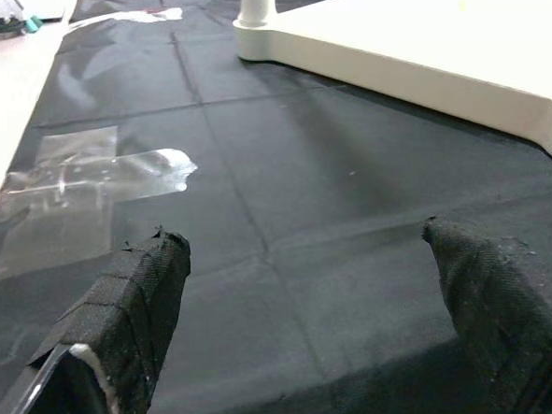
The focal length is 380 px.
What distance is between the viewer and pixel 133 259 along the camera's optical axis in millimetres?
79

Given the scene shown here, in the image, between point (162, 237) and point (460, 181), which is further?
point (460, 181)

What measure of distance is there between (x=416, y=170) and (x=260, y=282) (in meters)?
0.14

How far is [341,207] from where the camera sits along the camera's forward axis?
22.5 cm

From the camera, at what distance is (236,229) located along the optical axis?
21.3 centimetres

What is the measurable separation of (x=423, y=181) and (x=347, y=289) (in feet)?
0.34

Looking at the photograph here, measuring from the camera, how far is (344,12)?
0.48 metres

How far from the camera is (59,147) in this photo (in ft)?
0.94

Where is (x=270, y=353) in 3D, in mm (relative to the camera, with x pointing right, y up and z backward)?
(-2, -60, -157)

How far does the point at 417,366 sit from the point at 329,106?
23.3 centimetres

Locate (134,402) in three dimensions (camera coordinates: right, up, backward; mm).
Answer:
(-27, -37, -72)

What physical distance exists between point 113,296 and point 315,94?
12.10 inches

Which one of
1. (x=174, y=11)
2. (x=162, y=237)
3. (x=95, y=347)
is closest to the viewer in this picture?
(x=95, y=347)

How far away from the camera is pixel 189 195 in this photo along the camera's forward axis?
0.24m

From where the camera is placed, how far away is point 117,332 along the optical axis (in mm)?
66

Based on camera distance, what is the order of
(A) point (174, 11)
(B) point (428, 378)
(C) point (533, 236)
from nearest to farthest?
1. (B) point (428, 378)
2. (C) point (533, 236)
3. (A) point (174, 11)

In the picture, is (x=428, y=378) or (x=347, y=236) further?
(x=347, y=236)

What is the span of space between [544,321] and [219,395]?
4.63 inches

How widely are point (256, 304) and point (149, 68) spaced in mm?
324

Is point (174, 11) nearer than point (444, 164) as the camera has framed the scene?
No

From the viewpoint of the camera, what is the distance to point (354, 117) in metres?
0.31

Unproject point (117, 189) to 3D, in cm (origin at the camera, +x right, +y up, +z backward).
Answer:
(-10.1, 1.1, -24.4)

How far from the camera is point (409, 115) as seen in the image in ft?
1.02
